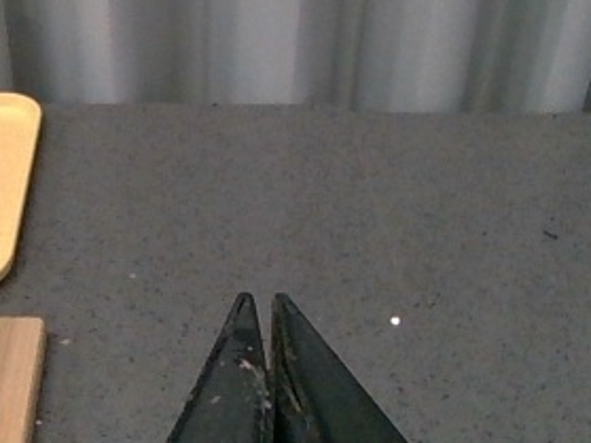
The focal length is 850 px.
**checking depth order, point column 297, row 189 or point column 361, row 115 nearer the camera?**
The nearer one is point column 297, row 189.

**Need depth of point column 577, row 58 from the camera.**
0.690 m.

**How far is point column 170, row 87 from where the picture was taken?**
Maybe 0.708 m.

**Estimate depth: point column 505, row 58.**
Approximately 0.711 m.

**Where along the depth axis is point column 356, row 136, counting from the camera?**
Around 0.664 m.

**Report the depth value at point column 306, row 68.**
It's roughly 0.680 m from the lens.

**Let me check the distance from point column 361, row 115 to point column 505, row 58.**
I get 0.129 m.

